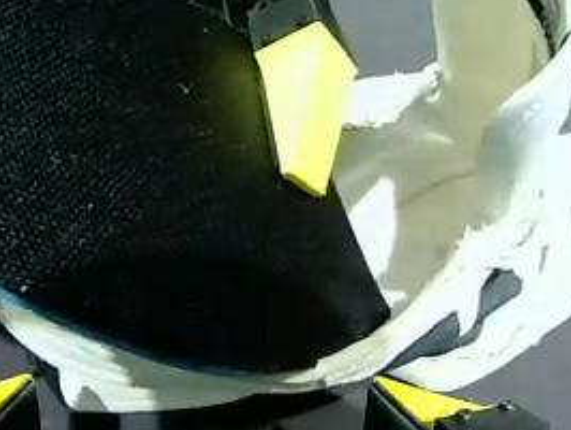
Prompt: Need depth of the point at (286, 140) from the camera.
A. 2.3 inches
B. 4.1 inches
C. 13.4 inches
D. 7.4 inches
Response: B

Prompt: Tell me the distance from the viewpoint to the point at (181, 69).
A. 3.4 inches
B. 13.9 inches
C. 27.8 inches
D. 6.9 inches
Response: A

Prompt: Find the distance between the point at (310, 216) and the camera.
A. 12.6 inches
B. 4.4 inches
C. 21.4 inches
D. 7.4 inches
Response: B

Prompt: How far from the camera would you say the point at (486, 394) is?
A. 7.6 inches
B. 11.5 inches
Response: A

